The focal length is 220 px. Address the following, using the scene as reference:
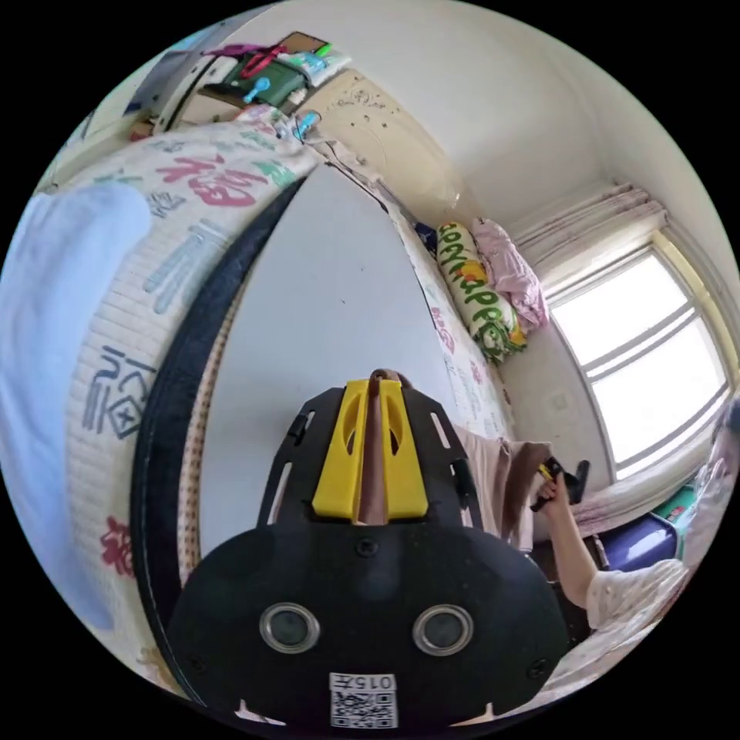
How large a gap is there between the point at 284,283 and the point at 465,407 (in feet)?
1.790

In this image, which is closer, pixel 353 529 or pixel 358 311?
pixel 353 529

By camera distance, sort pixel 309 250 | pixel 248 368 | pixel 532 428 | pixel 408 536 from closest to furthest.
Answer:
pixel 408 536 < pixel 248 368 < pixel 309 250 < pixel 532 428

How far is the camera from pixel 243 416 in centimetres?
15.8

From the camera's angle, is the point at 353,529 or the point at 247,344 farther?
the point at 247,344

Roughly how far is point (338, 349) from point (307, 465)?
0.216 meters

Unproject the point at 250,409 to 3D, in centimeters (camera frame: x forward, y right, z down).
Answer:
(16.5, -10.3, 2.7)

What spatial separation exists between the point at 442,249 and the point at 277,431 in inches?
61.83

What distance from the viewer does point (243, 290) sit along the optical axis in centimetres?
20.0

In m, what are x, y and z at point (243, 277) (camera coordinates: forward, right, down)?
(0.205, -0.147, -0.114)

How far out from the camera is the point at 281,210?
0.984 feet

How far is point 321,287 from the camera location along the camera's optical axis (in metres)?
0.299

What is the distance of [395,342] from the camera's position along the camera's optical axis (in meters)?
0.398

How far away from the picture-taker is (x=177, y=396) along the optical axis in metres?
0.124

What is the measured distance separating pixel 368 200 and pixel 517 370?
4.499ft

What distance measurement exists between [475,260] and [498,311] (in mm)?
398

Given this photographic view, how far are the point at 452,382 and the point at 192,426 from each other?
56.0cm

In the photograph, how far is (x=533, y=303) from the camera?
3.285 ft

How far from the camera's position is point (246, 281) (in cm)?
20.6

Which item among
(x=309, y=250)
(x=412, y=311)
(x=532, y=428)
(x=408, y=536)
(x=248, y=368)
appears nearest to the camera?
(x=408, y=536)

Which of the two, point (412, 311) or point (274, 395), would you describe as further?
point (412, 311)

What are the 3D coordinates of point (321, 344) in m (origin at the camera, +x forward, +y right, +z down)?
(0.258, -0.062, -0.041)

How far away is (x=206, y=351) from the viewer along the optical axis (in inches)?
6.03
